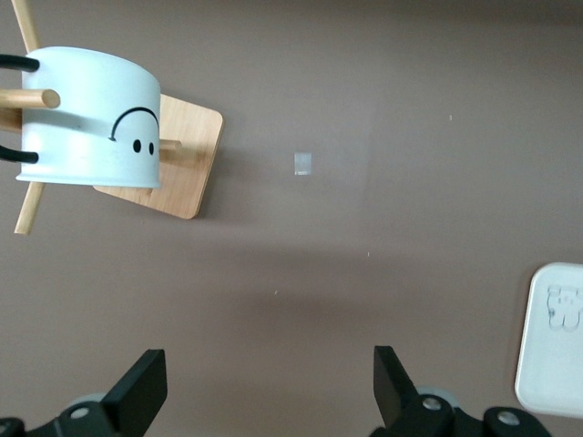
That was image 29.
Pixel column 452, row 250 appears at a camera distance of 50.5 cm.
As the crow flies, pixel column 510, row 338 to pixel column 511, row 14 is 45.6 cm.
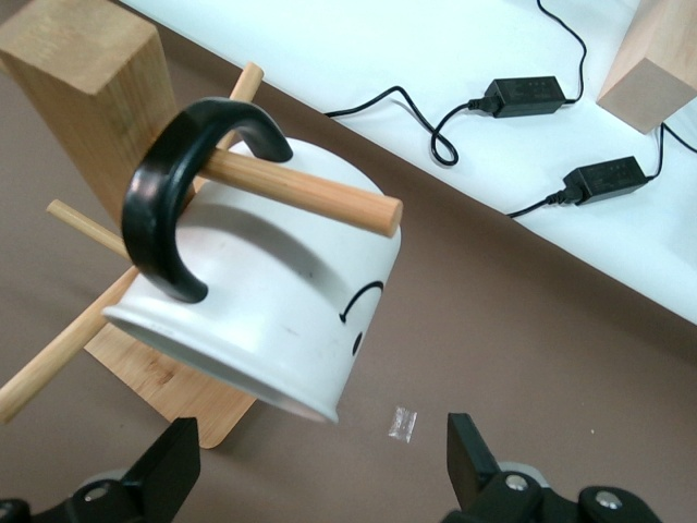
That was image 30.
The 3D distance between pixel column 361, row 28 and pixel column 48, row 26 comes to 58.0 cm.
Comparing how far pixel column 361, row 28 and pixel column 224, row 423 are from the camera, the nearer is pixel column 224, row 423.
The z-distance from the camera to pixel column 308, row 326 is 13.3 cm.
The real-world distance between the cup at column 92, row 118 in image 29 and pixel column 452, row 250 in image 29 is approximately 46.6 cm.
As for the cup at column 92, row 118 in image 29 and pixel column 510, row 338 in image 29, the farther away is pixel column 510, row 338 in image 29.
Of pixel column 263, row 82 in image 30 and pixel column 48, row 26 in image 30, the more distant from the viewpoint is pixel column 263, row 82 in image 30.
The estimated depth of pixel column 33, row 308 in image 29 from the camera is 53.7 cm.
